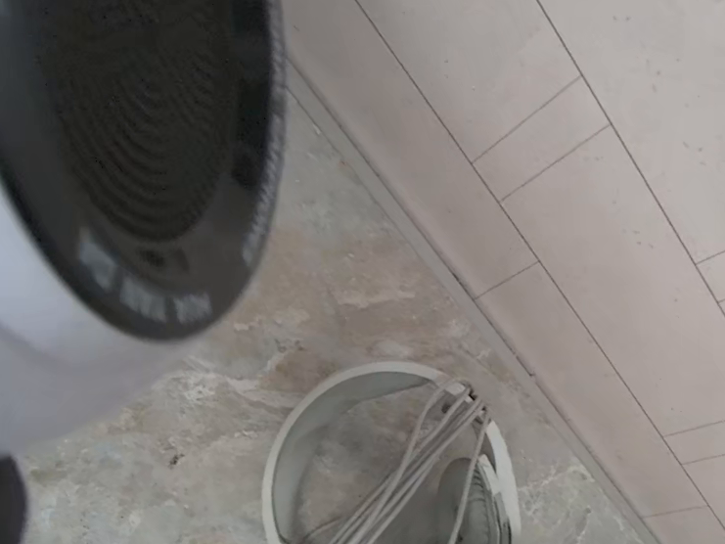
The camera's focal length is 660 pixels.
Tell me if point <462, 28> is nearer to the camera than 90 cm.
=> yes
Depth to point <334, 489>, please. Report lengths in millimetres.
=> ~486 mm
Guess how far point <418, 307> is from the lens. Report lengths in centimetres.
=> ~58.9 cm
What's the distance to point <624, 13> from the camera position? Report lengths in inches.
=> ~17.7 in
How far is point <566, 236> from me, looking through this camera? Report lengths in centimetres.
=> ~56.2 cm
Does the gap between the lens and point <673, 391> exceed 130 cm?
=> no
